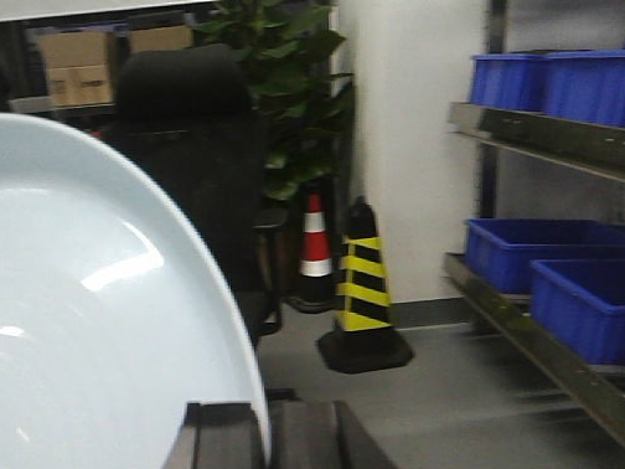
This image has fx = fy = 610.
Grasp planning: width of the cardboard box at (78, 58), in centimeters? It measures about 29.2cm.
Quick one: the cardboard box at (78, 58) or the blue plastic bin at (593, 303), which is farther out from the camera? The more distant is the cardboard box.
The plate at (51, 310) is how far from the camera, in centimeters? I'd say 16.5cm.
